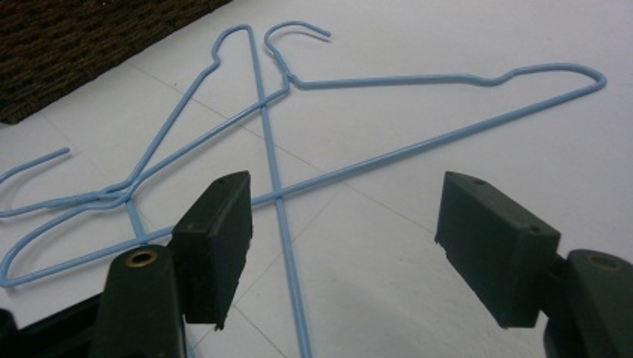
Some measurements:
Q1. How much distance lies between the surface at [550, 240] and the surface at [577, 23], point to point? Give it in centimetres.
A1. The distance from the surface at [550, 240] to the surface at [577, 23] is 30.4 centimetres.

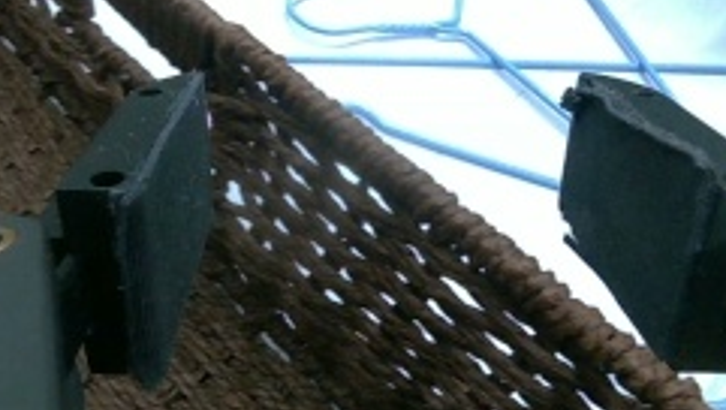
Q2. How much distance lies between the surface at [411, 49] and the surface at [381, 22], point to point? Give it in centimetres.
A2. The distance from the surface at [411, 49] to the surface at [381, 22] is 2.6 centimetres.

